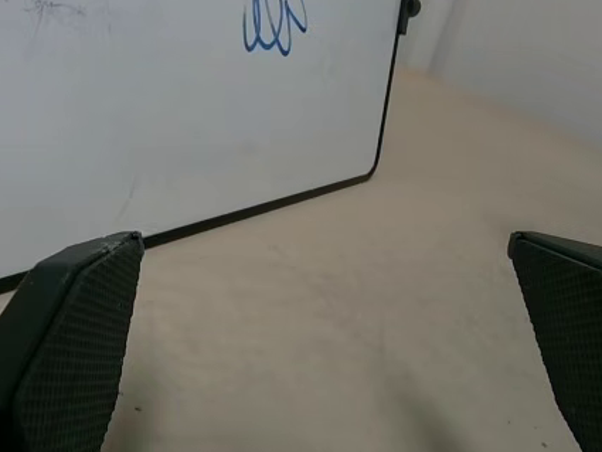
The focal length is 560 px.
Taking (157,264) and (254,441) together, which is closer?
(254,441)

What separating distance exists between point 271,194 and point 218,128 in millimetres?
54

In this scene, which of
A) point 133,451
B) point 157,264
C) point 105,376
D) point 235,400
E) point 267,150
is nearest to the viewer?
point 105,376

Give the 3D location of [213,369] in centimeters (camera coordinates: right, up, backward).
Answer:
(-2.6, -4.2, -16.5)

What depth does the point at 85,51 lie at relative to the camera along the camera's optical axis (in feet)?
0.523

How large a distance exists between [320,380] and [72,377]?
0.113 metres

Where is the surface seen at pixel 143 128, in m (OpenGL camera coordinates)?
(-0.054, 0.033, -0.186)

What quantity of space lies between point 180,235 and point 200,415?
8.9 centimetres

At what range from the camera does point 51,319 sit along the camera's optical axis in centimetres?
6.7

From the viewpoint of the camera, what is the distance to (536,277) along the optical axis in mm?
100

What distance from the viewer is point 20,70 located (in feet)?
0.476

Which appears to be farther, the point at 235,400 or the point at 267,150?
the point at 267,150

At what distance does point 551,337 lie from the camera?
0.094 metres

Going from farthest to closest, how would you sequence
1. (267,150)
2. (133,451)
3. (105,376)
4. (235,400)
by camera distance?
(267,150) → (235,400) → (133,451) → (105,376)

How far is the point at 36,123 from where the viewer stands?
0.504ft

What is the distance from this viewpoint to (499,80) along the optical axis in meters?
0.807

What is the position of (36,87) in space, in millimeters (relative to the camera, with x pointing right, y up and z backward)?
(-74, 39, -150)

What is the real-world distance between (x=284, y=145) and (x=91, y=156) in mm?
105

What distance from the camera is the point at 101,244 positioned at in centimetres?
9.2

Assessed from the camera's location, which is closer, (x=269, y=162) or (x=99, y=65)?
(x=99, y=65)

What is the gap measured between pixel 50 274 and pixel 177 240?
146 mm

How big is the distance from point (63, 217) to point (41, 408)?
0.388 ft

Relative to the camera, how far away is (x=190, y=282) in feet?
0.654
